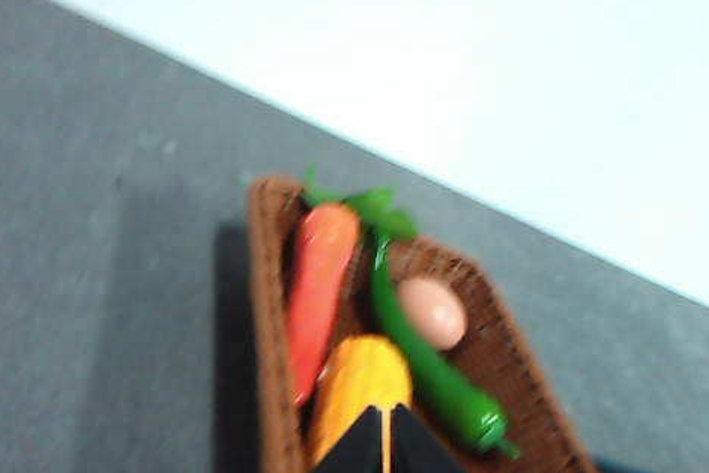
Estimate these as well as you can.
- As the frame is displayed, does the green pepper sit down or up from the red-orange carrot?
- down
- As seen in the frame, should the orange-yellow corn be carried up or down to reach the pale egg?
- up
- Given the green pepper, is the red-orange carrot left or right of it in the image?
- left
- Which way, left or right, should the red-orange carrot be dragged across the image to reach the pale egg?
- right
